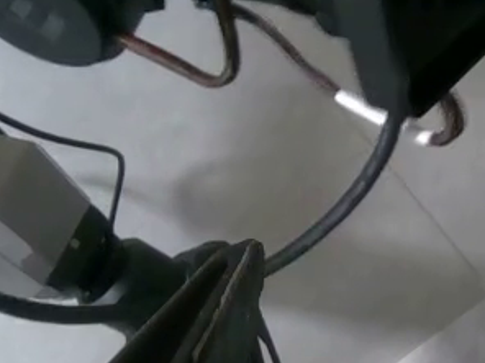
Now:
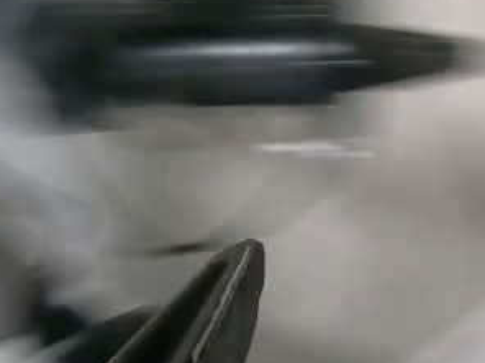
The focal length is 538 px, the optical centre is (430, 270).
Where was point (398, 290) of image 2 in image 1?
out of view
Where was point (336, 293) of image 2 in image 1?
[431, 204]
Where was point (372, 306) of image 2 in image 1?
[475, 215]
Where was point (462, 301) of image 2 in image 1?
out of view
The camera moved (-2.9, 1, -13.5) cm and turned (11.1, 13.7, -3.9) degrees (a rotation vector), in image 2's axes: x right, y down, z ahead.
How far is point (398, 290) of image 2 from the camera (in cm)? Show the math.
Same point in image 1: out of view, so can't triangulate
Depth by eye: about 101.0 cm
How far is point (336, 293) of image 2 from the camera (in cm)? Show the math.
Same point in image 1: (431, 204)
Lens distortion: small
With the camera's turn undone = (431, 204) rotated by (-11.1, -13.7, 3.9) degrees = (301, 304)
Parallax in x = 301 - 336 = -35 px
Pixels from centre = 301 - 430 = -129 px
Depth = (focal length * move right - pixels from centre * move ahead) / parallax = (538 * (-2.9) - (-129) * (-13.5)) / (-35) = (-1560.2 - 1741.5) / (-35) = -3301.7 / (-35) = 94.3 cm
